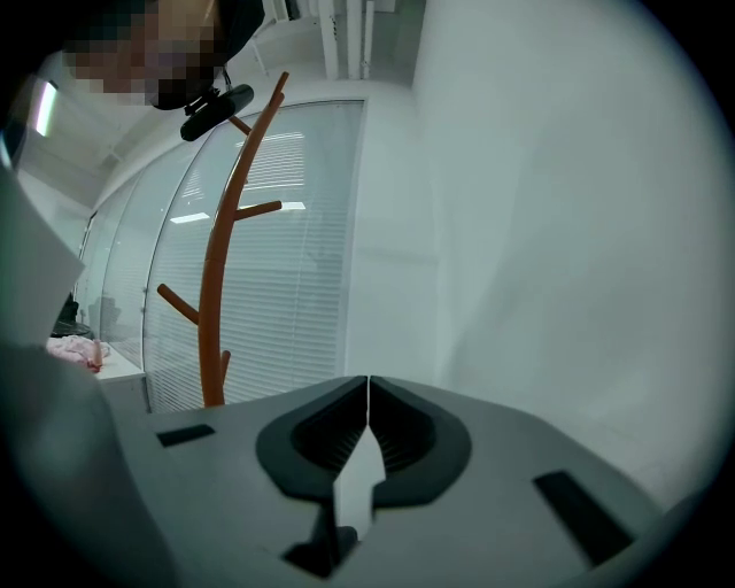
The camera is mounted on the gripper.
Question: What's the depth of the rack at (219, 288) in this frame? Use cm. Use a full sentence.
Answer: From the viewpoint of this photo, the rack at (219, 288) is 20.1cm away.

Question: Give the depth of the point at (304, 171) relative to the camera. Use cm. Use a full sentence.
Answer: The camera is separated from the point at (304, 171) by 50.4cm.

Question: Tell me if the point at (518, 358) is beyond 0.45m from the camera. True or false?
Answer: false

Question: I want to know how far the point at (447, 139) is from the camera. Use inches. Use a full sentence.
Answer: The point at (447, 139) appears at a camera distance of 15.0in.

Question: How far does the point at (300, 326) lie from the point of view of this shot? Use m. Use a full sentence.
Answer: The point at (300, 326) appears at a camera distance of 0.435m.

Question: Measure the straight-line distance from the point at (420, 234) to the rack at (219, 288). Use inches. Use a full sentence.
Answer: The 3D distance between the point at (420, 234) and the rack at (219, 288) comes to 18.6in.

